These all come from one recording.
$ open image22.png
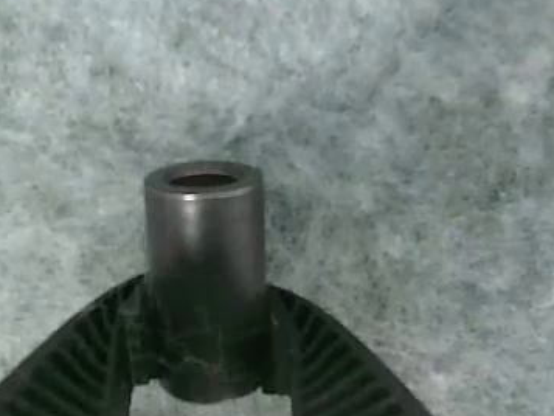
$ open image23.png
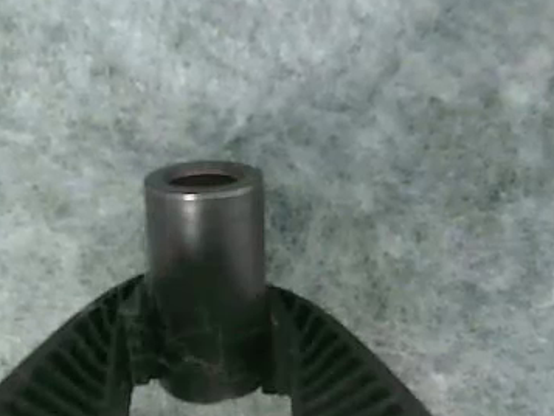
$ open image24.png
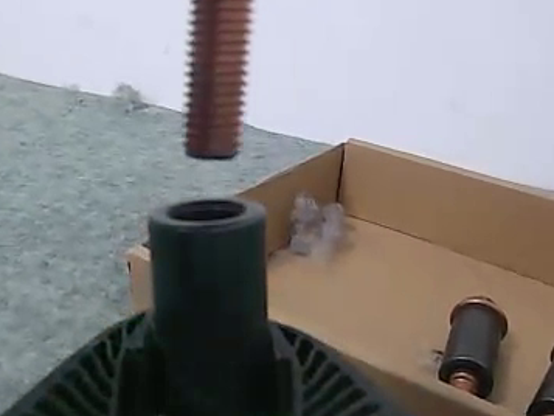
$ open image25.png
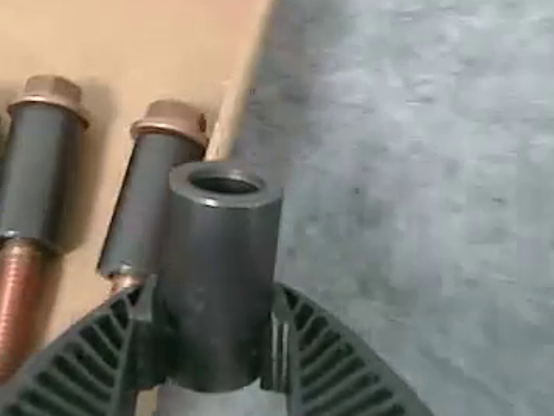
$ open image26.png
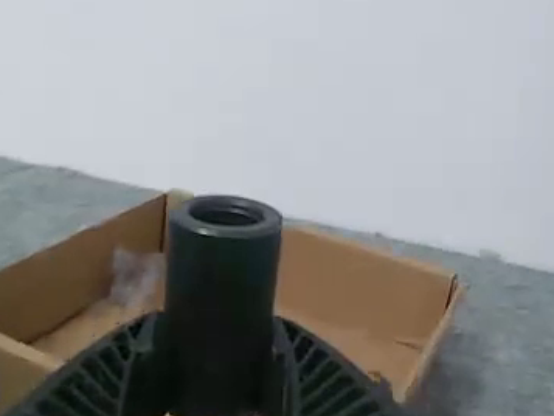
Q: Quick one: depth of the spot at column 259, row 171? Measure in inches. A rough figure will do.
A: roughly 18 inches
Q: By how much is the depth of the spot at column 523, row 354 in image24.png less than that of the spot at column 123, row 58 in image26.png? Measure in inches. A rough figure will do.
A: 8 inches
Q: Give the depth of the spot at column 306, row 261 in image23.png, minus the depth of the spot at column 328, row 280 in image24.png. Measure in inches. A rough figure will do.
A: -7 inches
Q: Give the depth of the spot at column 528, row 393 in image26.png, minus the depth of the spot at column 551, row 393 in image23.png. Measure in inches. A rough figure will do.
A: 6 inches
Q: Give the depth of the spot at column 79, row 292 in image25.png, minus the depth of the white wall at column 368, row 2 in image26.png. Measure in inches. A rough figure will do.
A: -9 inches
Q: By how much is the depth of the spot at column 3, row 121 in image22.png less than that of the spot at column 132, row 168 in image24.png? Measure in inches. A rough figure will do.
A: 12 inches
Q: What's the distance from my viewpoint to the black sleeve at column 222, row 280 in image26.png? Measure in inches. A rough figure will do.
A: roughly 4 inches
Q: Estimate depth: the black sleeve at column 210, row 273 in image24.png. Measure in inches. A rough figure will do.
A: roughly 4 inches
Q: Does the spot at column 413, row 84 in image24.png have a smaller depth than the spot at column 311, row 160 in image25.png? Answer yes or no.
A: no
